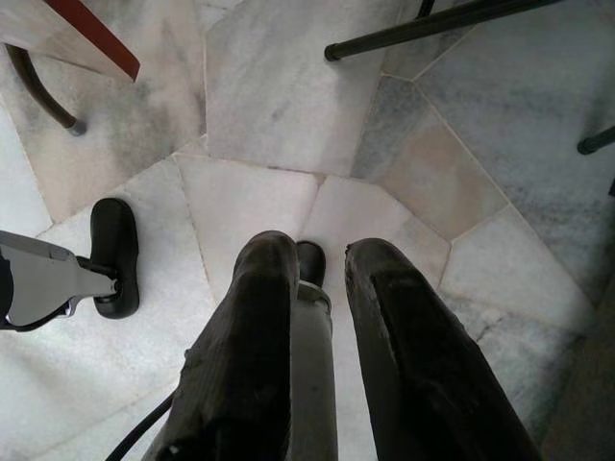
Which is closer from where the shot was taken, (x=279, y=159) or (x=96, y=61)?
(x=96, y=61)

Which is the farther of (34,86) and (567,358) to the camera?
(567,358)

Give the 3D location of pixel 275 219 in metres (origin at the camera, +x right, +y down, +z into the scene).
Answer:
(-0.053, -0.015, 0.634)

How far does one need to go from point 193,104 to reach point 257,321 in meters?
0.626

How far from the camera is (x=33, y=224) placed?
64.3cm

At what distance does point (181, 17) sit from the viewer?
614 millimetres

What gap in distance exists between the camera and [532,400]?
0.651 metres

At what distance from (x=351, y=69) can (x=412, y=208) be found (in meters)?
0.244

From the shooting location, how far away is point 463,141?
62.1 centimetres

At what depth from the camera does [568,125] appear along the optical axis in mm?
617

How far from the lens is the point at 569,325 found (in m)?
0.641

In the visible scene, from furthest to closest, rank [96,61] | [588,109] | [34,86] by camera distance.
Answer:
[588,109], [34,86], [96,61]

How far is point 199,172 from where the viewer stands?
0.631m

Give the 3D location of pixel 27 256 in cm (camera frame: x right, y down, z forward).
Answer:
(-28.0, 2.8, 38.5)

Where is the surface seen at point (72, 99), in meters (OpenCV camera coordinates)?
(-0.383, -0.211, 0.627)

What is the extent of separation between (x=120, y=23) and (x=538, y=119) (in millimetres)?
687

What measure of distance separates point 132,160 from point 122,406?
41.6cm

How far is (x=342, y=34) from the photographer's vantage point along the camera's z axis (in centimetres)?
61.2

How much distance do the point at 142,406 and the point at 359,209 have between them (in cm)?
49.5

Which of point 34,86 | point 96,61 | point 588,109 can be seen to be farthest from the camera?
point 588,109

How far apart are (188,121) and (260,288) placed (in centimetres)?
61.5

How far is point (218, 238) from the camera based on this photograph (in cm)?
63.7
